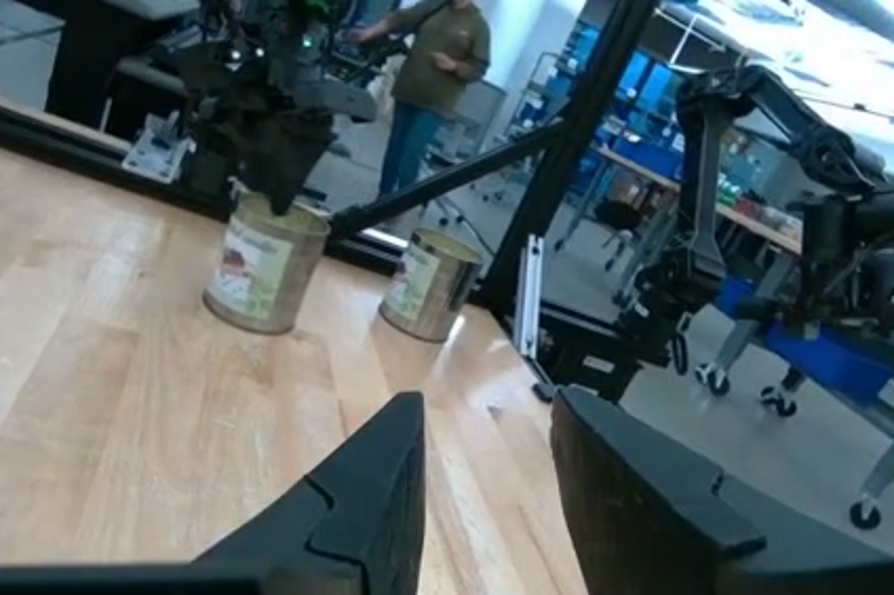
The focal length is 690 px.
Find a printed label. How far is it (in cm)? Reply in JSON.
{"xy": [243, 288], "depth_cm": 51.9}
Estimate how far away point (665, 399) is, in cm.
363.8
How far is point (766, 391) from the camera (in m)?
4.195
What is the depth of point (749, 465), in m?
3.287
